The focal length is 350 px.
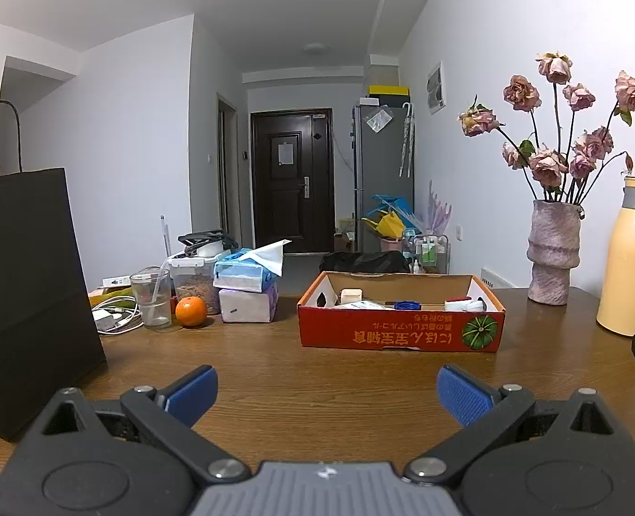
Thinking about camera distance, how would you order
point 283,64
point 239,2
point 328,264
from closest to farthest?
1. point 328,264
2. point 239,2
3. point 283,64

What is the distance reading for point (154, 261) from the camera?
2.854 meters

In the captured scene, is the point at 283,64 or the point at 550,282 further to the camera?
the point at 283,64

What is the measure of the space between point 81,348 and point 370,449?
440mm

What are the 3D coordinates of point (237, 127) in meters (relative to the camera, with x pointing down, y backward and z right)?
(-1.699, -4.190, -1.038)

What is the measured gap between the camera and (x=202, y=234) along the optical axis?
27.58 inches

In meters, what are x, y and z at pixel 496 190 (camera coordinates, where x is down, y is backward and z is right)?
(-0.335, -1.474, 0.850)

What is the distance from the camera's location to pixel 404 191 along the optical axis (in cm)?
317.8

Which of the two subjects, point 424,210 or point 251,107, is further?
point 251,107

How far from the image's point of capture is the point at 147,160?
2.683 metres

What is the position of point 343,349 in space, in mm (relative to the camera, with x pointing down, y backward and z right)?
(145, -531, 41)

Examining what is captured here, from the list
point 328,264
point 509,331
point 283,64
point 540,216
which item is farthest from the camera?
point 283,64

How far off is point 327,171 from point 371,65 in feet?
5.572

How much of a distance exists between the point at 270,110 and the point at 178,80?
223.0 cm

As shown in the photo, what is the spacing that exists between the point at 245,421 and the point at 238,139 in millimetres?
4403

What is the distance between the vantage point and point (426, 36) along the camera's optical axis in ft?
7.564

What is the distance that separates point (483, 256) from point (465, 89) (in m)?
0.982

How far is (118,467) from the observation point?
0.049 m

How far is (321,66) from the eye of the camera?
426.2 cm

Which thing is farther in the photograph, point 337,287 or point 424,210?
point 424,210

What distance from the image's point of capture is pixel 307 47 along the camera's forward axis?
3.608 metres

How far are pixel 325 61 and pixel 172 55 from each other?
2.258 metres

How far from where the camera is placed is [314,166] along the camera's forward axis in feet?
15.854
